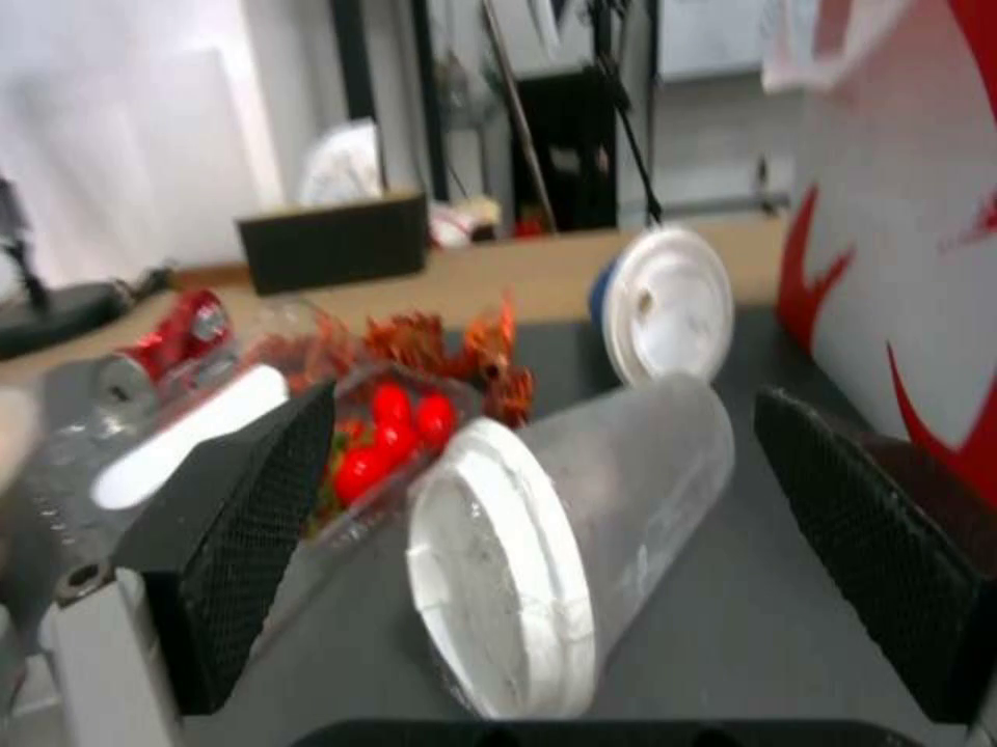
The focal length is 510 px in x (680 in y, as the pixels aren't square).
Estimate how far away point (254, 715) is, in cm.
21.7
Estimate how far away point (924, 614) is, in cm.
7.4
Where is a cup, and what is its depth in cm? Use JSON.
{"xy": [548, 527], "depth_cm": 15.9}
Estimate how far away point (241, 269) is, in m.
0.716
